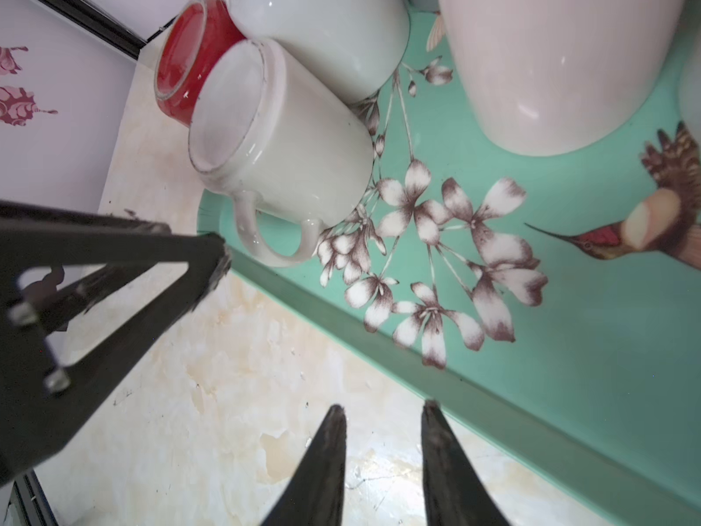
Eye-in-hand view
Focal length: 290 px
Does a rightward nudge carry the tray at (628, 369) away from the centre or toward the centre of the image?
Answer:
away from the centre
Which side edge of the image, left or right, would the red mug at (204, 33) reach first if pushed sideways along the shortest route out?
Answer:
left
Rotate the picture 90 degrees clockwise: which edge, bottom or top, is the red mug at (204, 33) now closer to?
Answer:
top
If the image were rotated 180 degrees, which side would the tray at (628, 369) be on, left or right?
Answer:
left
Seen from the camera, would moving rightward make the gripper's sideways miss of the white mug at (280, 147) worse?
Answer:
yes
